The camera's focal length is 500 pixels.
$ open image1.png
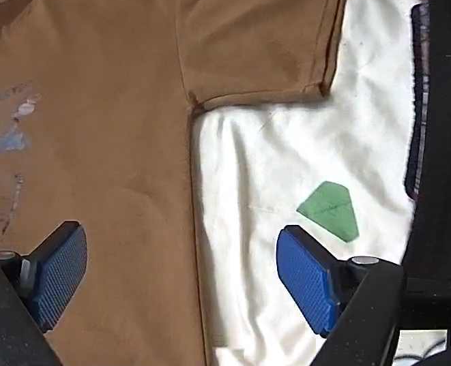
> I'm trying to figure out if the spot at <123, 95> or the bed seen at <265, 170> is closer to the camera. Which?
bed seen at <265, 170>
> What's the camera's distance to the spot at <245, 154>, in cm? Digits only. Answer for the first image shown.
45.9
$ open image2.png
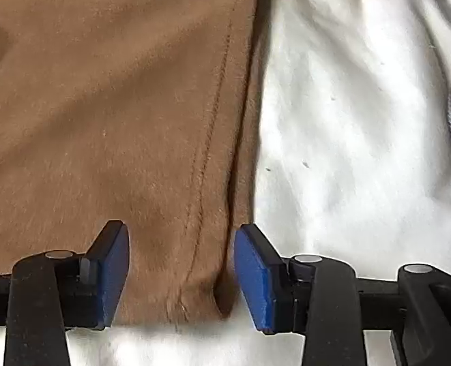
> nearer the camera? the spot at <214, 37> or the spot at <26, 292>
spot at <26, 292>
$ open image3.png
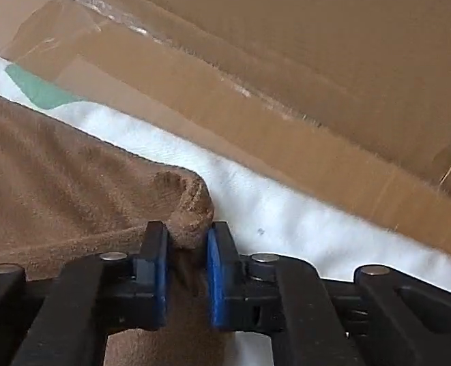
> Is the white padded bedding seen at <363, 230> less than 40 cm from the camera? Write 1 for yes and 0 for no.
1
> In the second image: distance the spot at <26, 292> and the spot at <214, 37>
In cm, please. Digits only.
19.0
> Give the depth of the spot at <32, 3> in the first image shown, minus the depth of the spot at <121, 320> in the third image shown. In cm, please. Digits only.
52.7
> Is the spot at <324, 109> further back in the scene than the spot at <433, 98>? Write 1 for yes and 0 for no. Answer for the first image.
1
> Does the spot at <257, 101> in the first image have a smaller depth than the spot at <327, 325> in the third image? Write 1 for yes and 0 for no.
0
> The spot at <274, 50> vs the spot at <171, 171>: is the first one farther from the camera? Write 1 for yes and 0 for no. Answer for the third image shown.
1
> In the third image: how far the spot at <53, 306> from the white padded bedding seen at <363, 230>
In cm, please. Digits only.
12.7
